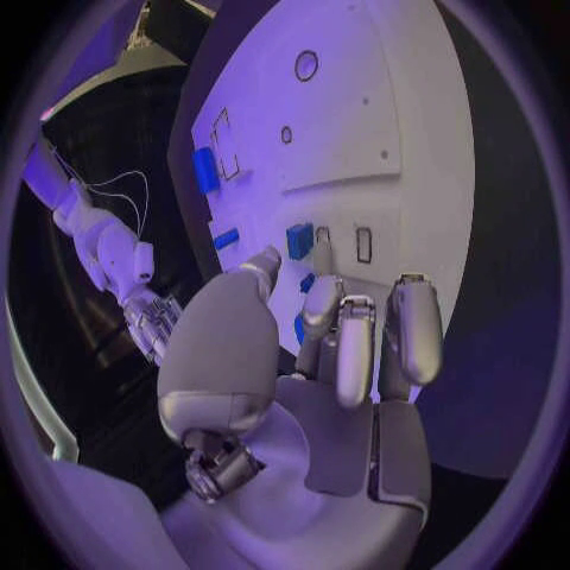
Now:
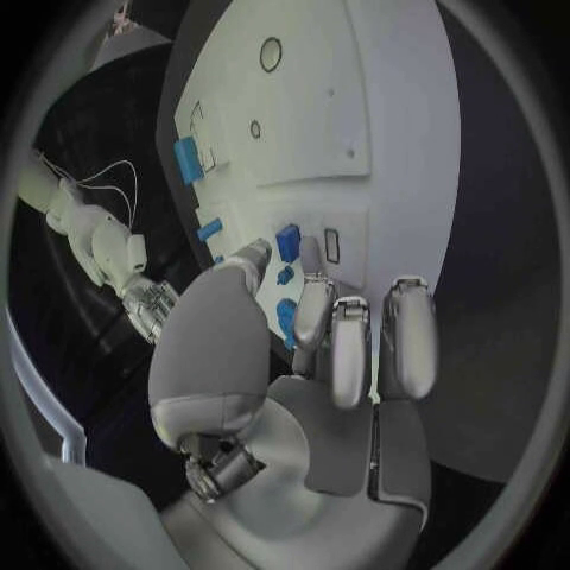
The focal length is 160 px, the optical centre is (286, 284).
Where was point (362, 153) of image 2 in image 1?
[394, 155]
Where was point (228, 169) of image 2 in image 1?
[251, 176]
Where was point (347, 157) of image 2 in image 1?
[381, 157]
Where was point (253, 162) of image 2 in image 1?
[281, 166]
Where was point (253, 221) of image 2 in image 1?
[275, 228]
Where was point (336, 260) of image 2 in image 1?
[368, 260]
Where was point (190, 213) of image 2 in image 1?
[201, 227]
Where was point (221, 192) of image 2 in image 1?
[240, 202]
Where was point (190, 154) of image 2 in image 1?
[208, 164]
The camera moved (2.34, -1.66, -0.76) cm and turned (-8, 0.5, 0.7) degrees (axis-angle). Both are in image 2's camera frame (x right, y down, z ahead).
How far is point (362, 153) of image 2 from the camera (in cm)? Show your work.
Same point in image 1: (394, 155)
Lens distortion: too large to triangulate
Estimated depth ≈ 7.2 cm
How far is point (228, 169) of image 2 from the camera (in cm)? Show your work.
Same point in image 1: (251, 176)
Lens distortion: too large to triangulate
Estimated depth ≈ 16.8 cm
